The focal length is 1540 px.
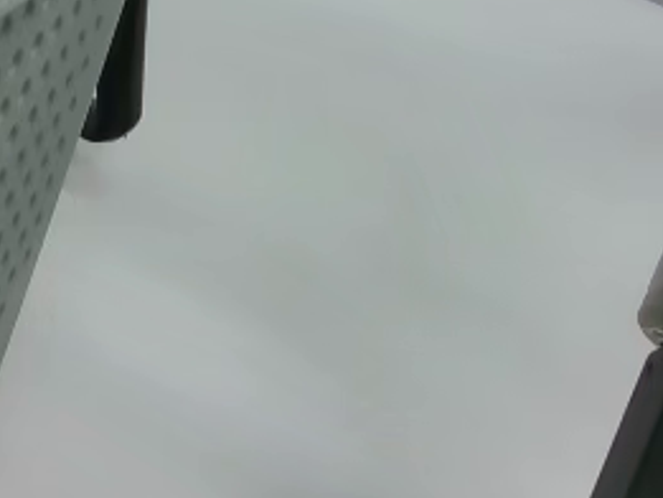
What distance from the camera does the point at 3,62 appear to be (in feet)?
0.845

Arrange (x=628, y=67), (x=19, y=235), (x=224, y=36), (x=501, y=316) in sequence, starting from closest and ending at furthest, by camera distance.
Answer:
1. (x=19, y=235)
2. (x=501, y=316)
3. (x=224, y=36)
4. (x=628, y=67)

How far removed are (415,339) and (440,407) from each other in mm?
32

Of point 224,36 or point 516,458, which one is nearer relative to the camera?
point 516,458

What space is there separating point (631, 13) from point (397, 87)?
22.7cm

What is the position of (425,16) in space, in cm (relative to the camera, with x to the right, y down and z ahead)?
(4.3, -10.8, 72.2)

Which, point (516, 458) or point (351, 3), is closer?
point (516, 458)

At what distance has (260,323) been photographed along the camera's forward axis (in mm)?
461

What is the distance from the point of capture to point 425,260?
529 mm

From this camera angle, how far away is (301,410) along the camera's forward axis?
433mm

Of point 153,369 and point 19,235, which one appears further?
point 153,369

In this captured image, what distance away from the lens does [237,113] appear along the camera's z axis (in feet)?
1.879

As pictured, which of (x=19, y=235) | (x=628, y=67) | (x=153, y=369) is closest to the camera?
(x=19, y=235)

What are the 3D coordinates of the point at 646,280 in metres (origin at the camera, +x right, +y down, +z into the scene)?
(0.113, 0.011, 0.572)

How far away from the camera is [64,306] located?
433mm

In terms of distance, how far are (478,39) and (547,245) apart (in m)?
0.179

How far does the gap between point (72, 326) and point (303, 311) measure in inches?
3.16

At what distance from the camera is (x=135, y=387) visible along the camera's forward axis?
0.414 metres

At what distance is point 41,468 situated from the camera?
14.79 inches

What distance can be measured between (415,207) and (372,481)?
6.36 inches

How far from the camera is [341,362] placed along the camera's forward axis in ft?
1.508

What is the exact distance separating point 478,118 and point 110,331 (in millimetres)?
257

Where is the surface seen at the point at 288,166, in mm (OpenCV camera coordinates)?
(-15, -29, 550)
